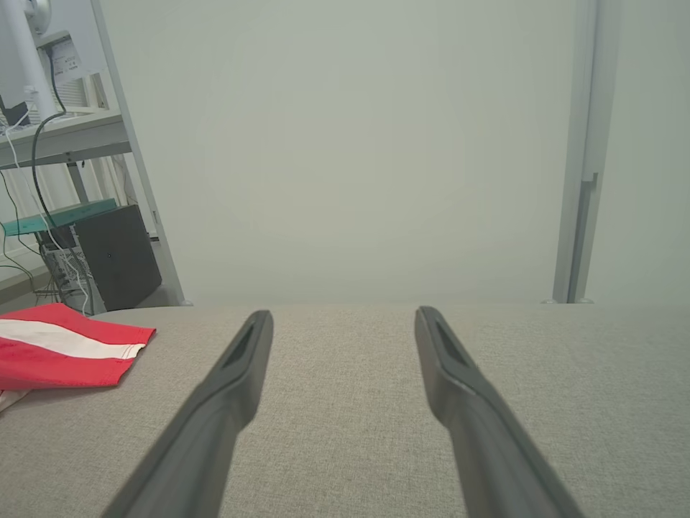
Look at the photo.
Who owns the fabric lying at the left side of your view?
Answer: I can't tell who owns the fabric from this photo.
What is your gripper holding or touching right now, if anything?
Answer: My gripper isn't holding anything; its two fingers are open with nothing between them.
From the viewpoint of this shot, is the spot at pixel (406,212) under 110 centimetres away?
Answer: yep
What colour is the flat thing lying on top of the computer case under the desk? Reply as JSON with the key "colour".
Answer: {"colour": "teal"}
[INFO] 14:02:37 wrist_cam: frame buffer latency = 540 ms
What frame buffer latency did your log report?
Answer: The log reported a frame buffer latency of 540 ms.
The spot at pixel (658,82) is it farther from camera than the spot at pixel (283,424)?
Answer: yep
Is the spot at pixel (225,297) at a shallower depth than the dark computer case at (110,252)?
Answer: yep
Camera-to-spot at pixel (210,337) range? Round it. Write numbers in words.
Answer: forty-six centimetres
